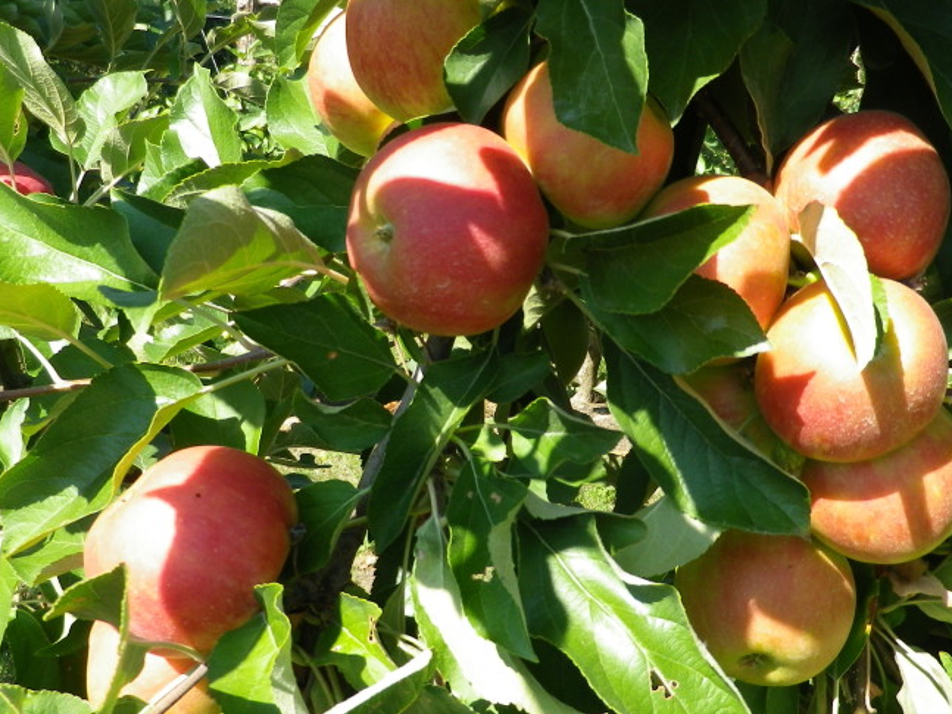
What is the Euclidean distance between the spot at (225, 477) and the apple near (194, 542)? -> 0.031 m
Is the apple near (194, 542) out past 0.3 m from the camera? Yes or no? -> yes
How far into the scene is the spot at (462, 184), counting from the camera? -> 0.470 m
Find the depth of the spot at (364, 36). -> 0.506 m
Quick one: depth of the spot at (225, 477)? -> 0.514 m
